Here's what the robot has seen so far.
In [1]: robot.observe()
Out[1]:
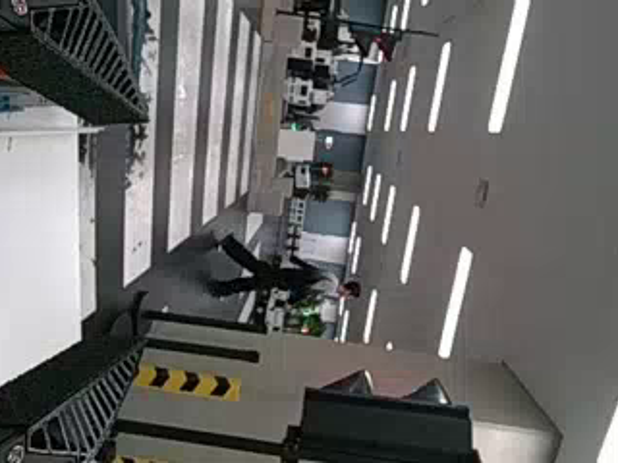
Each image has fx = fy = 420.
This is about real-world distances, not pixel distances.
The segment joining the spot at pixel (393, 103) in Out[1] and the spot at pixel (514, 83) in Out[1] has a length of 6.41 m.
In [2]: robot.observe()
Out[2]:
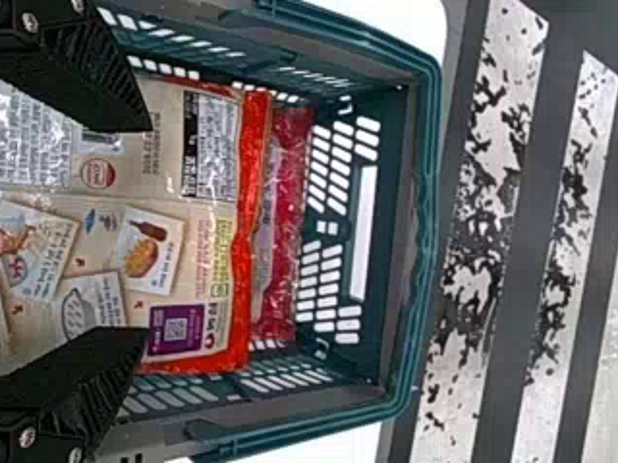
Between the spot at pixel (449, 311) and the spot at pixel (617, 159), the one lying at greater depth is the spot at pixel (617, 159).
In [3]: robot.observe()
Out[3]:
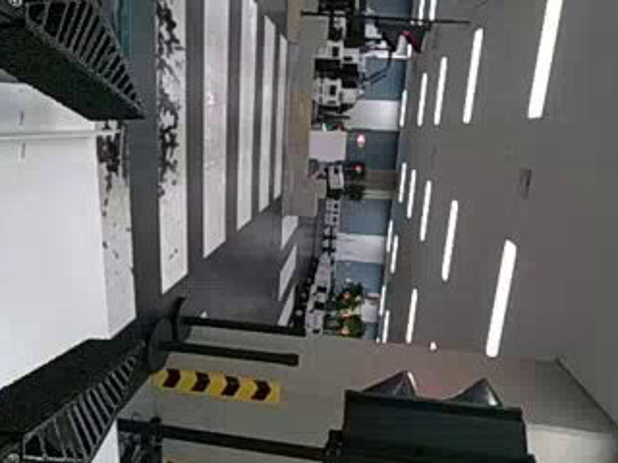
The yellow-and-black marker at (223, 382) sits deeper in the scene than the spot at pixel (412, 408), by 0.81 m.
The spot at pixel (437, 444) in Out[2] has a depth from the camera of 1.72 m.
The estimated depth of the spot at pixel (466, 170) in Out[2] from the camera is 1.65 m.
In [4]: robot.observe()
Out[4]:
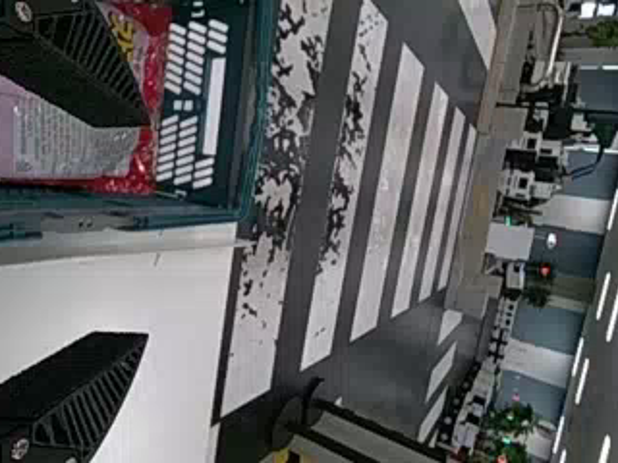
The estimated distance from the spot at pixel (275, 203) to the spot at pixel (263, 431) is 1.32 m.
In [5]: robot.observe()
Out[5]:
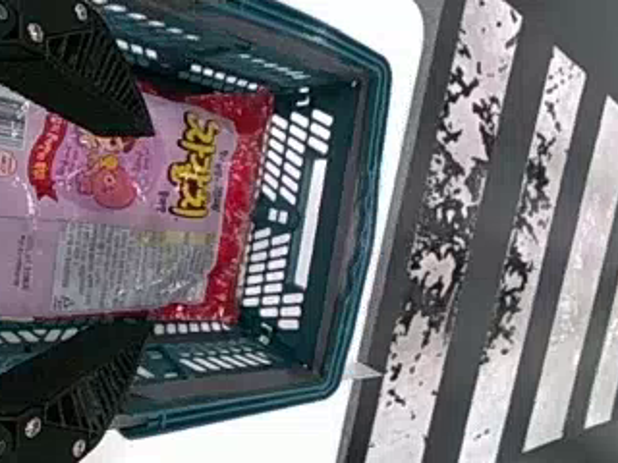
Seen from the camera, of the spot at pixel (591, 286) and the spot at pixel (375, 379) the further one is the spot at pixel (591, 286).
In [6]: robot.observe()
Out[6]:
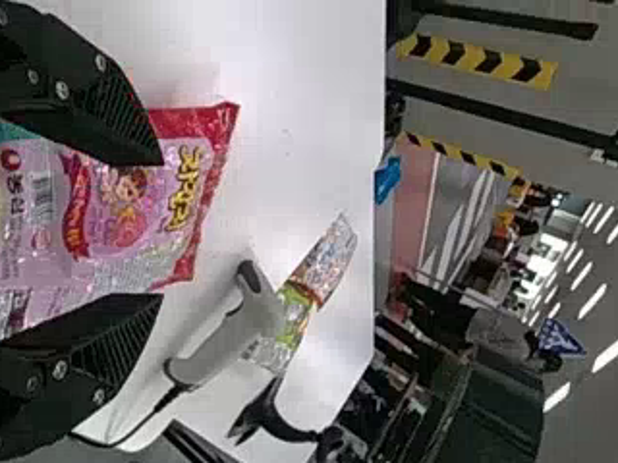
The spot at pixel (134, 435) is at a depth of 0.50 m.
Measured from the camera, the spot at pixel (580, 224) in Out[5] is 2.60 m away.
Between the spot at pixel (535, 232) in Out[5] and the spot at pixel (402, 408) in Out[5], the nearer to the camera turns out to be the spot at pixel (402, 408) in Out[5].
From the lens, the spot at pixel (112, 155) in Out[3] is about 1.93 m away.
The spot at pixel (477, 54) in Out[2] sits 1.62 m from the camera.
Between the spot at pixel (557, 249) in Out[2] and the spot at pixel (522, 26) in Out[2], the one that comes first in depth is the spot at pixel (522, 26) in Out[2].
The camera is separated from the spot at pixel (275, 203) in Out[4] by 2.02 m.
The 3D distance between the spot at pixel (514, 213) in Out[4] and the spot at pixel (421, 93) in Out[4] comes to 6.77 m.
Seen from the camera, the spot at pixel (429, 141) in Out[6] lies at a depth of 2.73 m.
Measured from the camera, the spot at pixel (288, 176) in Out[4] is 2.07 m away.
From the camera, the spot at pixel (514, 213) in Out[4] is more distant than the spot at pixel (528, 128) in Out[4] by 1.26 m.
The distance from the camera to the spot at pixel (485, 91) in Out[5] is 1.81 m.
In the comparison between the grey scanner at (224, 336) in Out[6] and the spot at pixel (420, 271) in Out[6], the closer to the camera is the grey scanner at (224, 336) in Out[6].
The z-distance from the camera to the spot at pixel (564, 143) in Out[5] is 2.31 m.
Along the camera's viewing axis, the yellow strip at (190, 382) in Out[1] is 2.51 m out.
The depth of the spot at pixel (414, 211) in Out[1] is 6.71 m.
